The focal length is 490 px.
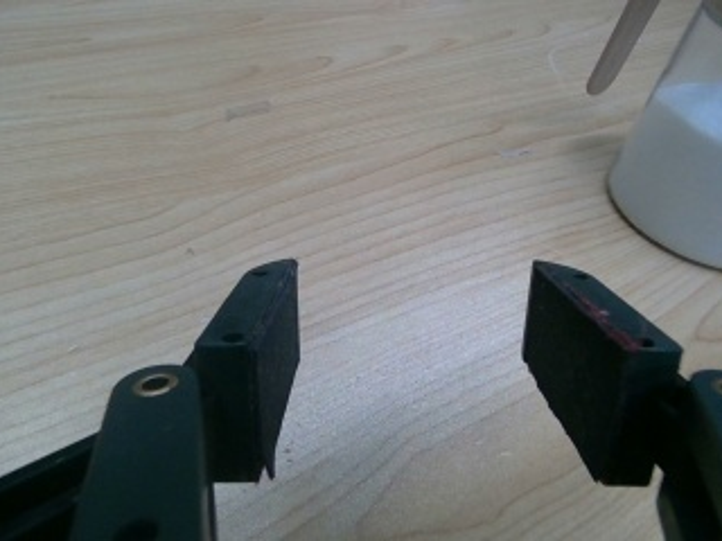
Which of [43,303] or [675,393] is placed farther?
[43,303]

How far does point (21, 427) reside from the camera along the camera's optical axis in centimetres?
12.5

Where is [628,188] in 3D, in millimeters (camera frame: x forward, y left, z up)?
(197, -109, 34)

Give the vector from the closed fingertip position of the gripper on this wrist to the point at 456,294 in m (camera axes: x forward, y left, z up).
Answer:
(0.053, -0.022, 0.000)

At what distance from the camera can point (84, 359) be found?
0.455 ft

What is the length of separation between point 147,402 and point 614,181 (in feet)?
0.669

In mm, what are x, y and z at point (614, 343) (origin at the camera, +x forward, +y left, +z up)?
(71, -37, -11)

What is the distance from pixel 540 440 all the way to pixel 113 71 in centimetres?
25.3

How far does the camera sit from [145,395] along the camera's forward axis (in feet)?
0.211

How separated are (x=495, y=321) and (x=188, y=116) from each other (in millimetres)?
164

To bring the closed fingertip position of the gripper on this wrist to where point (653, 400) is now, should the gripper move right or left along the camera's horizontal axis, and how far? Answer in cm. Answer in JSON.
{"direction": "right", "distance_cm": 3.1}

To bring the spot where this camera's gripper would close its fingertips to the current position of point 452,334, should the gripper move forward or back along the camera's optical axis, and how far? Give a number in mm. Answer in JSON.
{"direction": "forward", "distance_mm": 42}

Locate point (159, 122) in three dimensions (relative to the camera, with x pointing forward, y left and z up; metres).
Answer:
(0.218, 0.090, 0.066)

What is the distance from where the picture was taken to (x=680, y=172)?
0.575 feet

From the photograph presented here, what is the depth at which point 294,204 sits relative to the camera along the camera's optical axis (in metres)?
0.190

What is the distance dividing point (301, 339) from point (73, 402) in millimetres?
63

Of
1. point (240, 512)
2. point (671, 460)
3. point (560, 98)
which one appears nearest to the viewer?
point (671, 460)

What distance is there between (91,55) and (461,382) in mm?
249

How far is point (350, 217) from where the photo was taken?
18.8 centimetres

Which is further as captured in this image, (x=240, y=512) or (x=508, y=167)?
(x=508, y=167)

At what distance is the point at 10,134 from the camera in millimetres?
204

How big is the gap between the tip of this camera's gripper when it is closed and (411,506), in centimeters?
5.1

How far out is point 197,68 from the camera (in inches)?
10.00

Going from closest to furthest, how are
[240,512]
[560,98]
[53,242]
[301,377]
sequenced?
[240,512] → [301,377] → [53,242] → [560,98]

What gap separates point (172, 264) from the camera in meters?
0.164

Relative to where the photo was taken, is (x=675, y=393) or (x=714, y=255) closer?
(x=675, y=393)

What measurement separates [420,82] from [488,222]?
0.367ft
